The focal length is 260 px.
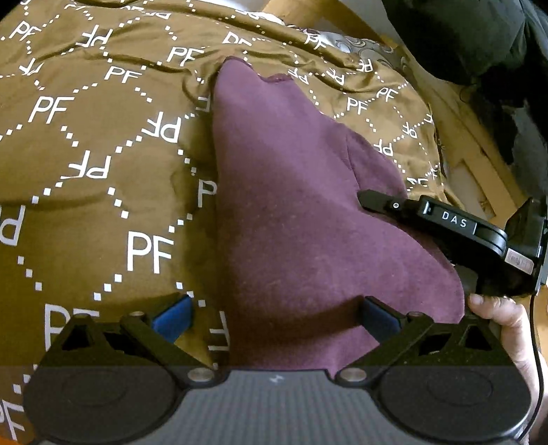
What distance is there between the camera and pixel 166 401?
0.045 m

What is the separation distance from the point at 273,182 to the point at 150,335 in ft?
0.353

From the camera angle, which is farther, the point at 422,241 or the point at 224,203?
the point at 422,241

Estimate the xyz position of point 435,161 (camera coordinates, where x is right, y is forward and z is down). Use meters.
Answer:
(0.264, 0.363, -0.105)

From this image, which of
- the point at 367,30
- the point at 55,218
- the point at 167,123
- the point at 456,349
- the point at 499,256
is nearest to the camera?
the point at 456,349

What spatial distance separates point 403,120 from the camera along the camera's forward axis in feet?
1.175

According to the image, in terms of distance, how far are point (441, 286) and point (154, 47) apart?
1.069 ft

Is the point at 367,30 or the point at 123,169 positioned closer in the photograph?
the point at 123,169

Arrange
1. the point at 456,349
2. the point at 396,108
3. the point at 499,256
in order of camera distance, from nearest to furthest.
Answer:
the point at 456,349 < the point at 499,256 < the point at 396,108

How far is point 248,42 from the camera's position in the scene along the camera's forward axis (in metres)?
0.255

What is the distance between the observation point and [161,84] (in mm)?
197

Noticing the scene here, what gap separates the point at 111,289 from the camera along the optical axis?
121 millimetres

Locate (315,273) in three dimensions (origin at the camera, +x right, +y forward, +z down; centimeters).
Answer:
(2.2, 13.6, 2.7)

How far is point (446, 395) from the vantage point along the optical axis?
0.135 ft

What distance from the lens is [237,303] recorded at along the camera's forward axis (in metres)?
0.135

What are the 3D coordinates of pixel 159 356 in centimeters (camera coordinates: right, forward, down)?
(-3.4, 6.4, 3.9)

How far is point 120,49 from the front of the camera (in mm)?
172

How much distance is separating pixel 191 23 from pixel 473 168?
22.24 inches

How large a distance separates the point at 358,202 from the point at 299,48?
9.34 inches

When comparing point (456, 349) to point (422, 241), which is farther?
point (422, 241)

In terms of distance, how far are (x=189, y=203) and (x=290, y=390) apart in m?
0.156

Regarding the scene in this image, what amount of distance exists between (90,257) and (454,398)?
169 millimetres

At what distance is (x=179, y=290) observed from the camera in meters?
0.145
